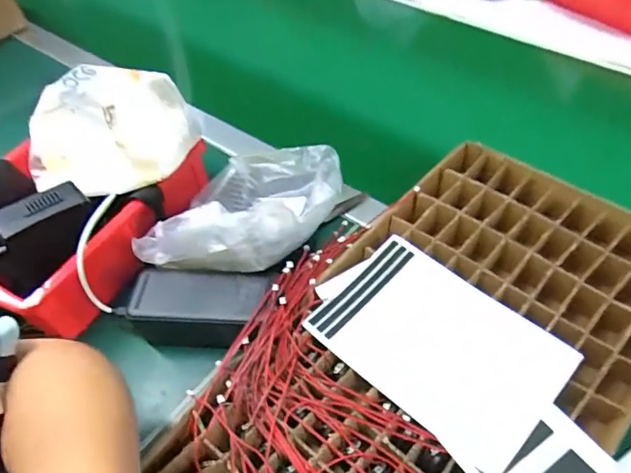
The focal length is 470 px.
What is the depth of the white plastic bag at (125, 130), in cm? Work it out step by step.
Opposite edges: (29, 132), (200, 132)
True span ≈ 16.1 cm
Span in the image = 200 - 29 = 171 px
Depth = focal length * true span / span in the image = 470 * 16.1 / 171 = 44.3 cm
